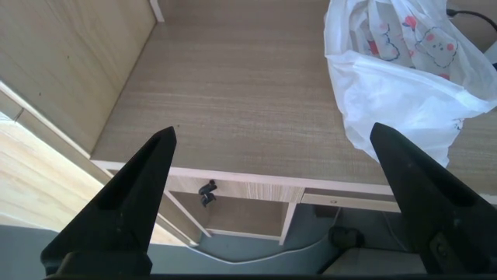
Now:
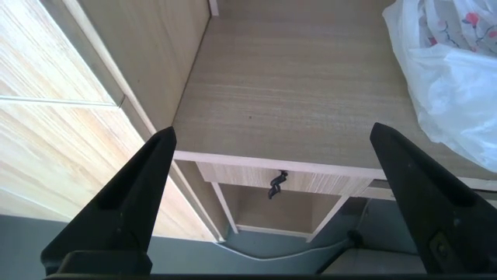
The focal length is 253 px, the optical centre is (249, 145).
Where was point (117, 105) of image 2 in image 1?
[12, 119]
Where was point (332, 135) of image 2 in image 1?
[257, 143]
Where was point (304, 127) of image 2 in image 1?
[229, 136]
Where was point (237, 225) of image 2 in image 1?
[207, 230]
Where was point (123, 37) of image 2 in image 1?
[10, 51]
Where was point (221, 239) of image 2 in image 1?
[193, 243]
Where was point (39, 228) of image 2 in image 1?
[13, 233]
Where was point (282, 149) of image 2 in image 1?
[204, 158]
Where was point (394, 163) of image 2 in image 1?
on the gripper
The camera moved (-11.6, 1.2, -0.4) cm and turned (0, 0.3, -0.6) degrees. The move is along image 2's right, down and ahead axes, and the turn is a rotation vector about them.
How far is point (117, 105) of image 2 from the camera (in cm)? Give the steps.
In image 1: (12, 119)
Lens distortion: small
Without the rotation = (12, 119) rotated by (0, -0.3, 0.6) degrees = (10, 116)
Shift in x = 10 - 117 = -107 px
Pixels from centre = 10 - 249 = -239 px
Depth = (focal length * move right - pixels from centre * move ahead) / shift = (253 * (-11.6) - (-239) * (-0.4)) / (-107) = (-2934.8 - 95.6) / (-107) = -3030.4 / (-107) = 28.3 cm
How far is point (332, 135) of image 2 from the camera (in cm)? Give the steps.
In image 1: (257, 143)
Lens distortion: small
Without the rotation = (257, 143) rotated by (0, -0.3, 0.6) degrees = (256, 143)
Shift in x = 256 - 332 = -76 px
Pixels from centre = 256 - 249 = 7 px
Depth = (focal length * move right - pixels from centre * move ahead) / shift = (253 * (-11.6) - 7 * (-0.4)) / (-76) = (-2934.8 - (-2.8)) / (-76) = -2932 / (-76) = 38.6 cm
